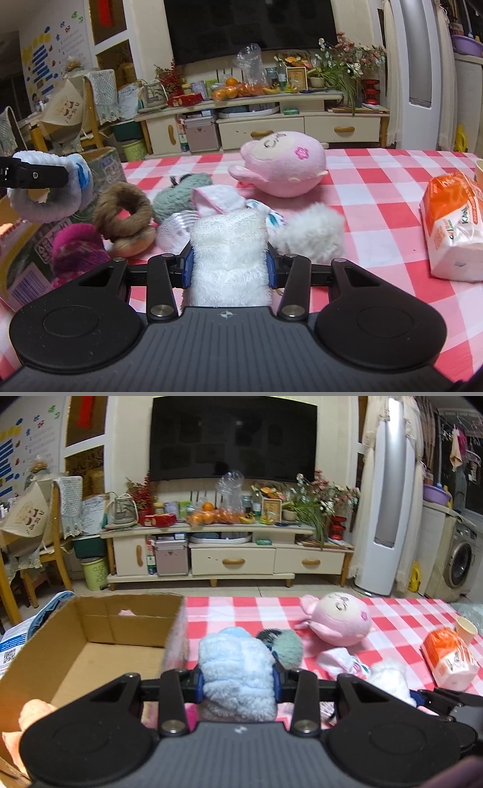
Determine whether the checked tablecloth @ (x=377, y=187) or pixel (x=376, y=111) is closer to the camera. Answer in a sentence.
Out of the checked tablecloth @ (x=377, y=187) and pixel (x=376, y=111), closest to the camera is the checked tablecloth @ (x=377, y=187).
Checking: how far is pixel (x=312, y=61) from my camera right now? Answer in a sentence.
The estimated depth of pixel (x=312, y=61) from the camera is 1.255 m.
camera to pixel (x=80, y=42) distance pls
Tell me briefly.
The range from the camera to pixel (x=80, y=42) is 1.388 m.
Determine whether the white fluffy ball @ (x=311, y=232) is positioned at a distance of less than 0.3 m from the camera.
Yes
